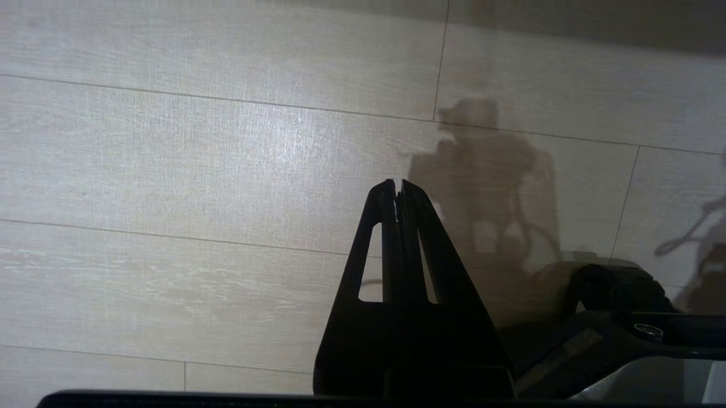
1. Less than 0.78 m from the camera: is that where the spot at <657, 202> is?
Yes
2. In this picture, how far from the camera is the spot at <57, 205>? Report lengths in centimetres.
About 51.2 cm
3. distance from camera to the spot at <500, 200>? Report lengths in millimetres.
About 515 mm
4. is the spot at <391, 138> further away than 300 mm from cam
Yes
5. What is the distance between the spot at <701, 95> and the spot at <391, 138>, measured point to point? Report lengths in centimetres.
About 41.7 cm
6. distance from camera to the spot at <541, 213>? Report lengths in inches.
About 20.4 in
